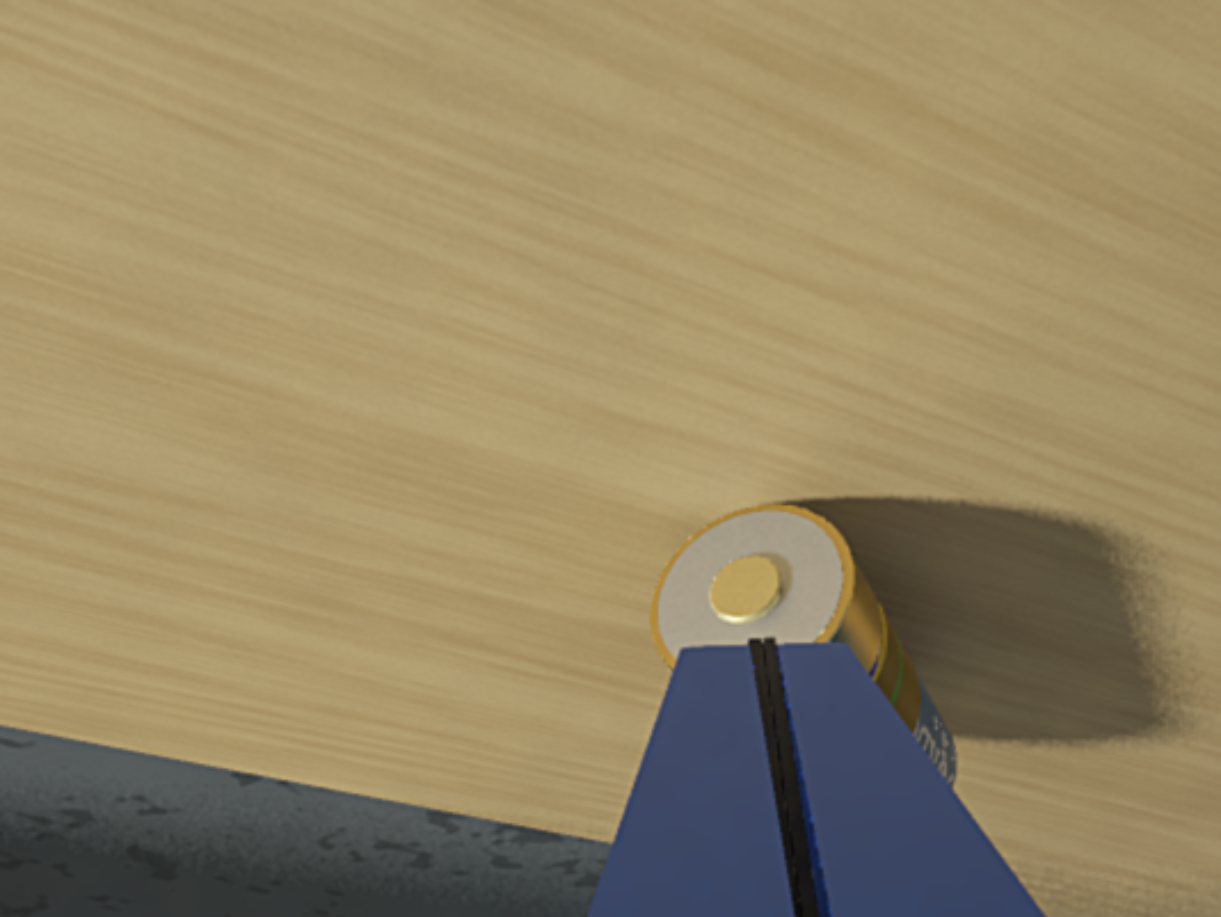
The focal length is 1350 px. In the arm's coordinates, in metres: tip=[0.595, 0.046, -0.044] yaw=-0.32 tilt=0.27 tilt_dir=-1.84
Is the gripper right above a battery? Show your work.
Battery: at (789, 600)
Where the gripper would land: (717, 279)
Error right in the picture ≈ 0.008 m
Error up in the picture ≈ -0.035 m
Picture right, in the arm's axes = (cos(yaw), sin(yaw)) = (cos(-0.32), sin(-0.32)) = (0.949, -0.315)
Picture up, in the arm's axes = (-sin(yaw), cos(yaw)) = (0.315, 0.949)
Move = error right * picture right + error up * picture up = 0.008 * (0.949, -0.315) + (-0.035) * (0.315, 0.949) = (-0.003, -0.036) m
Target = tip + move = (0.595, 0.046) + (-0.003, -0.036) = (0.592, 0.010) m
Length of the move = sqrt((-0.003)^2 + (-0.036)^2) = 0.036 m
Lined up (within 0.02 m)? 0.036 >= 0.02, so no
